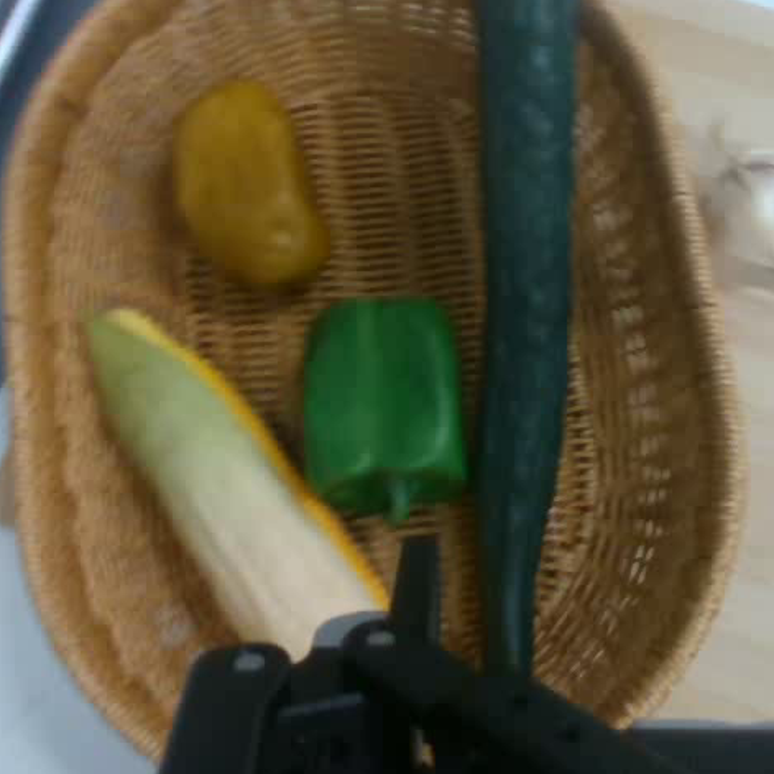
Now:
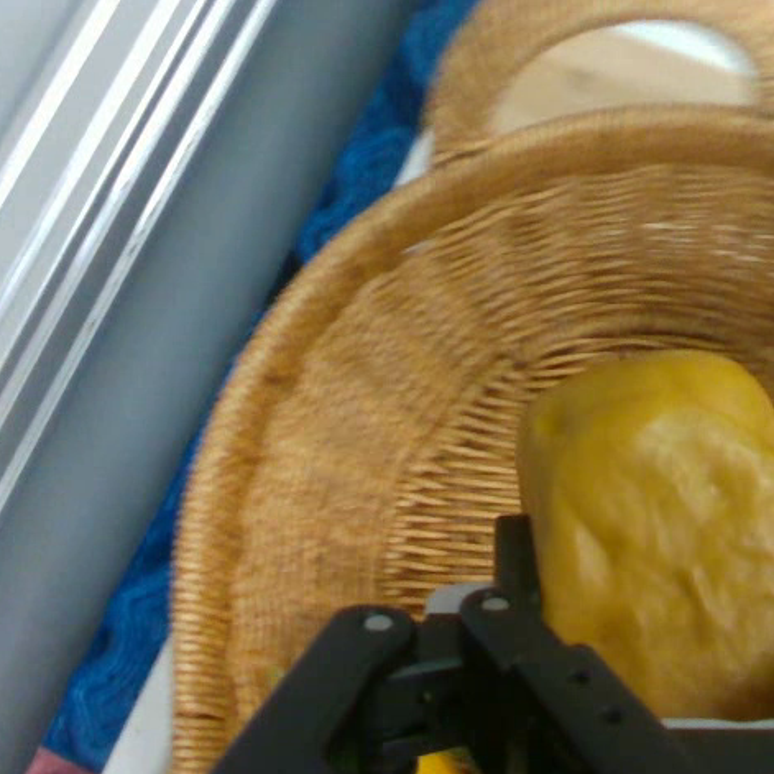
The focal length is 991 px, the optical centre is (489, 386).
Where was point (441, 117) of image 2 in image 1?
out of view
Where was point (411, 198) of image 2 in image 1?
out of view
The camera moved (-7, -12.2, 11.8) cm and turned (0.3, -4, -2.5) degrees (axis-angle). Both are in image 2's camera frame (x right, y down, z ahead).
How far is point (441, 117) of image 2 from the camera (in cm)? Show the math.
In image 1: out of view, so can't triangulate
Estimated depth: about 29.1 cm
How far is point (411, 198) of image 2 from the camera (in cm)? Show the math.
In image 1: out of view, so can't triangulate
Estimated depth: about 29.6 cm
